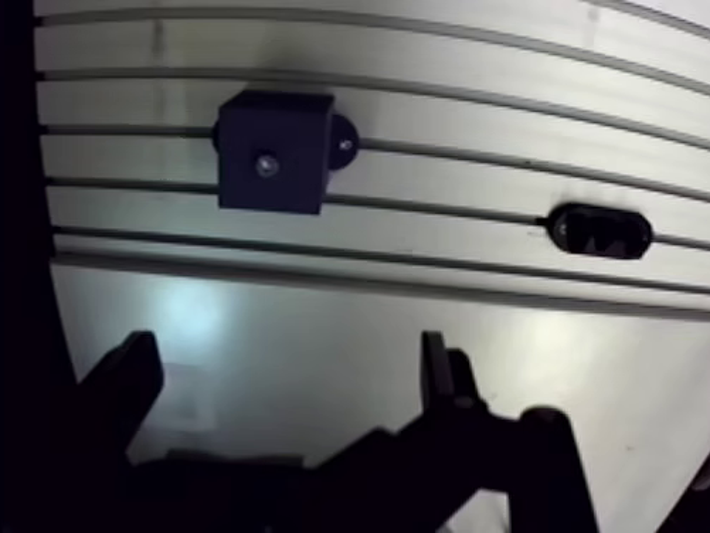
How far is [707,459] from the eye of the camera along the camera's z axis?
1.955 ft

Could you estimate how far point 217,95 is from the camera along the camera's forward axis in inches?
16.31

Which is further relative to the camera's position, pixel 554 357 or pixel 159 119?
pixel 554 357

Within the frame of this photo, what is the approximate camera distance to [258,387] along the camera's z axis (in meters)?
0.54

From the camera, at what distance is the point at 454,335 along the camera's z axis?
50.6 cm

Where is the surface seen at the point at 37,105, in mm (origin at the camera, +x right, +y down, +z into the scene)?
(-290, -147, 418)

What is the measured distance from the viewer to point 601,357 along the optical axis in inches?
20.14

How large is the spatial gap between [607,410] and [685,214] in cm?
23.6

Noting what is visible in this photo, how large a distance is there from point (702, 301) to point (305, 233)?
415 millimetres

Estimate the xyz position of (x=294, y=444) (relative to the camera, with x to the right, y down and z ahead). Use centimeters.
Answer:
(-6.9, 19.7, 58.0)

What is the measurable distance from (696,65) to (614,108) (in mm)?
92

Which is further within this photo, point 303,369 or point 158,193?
point 303,369

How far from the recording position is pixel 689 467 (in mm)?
592

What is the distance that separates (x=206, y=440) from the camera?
58.2 centimetres

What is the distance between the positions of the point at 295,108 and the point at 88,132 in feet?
0.69

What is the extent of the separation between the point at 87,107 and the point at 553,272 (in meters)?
0.45

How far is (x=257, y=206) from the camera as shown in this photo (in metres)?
0.38

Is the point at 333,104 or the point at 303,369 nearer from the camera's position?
the point at 333,104

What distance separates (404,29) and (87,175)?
303 mm

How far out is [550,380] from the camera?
0.53 m

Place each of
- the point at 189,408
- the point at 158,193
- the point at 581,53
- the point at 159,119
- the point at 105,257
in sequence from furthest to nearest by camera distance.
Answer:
the point at 189,408, the point at 105,257, the point at 158,193, the point at 159,119, the point at 581,53

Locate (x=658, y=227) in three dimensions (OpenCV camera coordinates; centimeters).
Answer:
(28.4, -3.8, 45.3)

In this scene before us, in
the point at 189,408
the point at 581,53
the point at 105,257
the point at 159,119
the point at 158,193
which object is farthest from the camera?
the point at 189,408
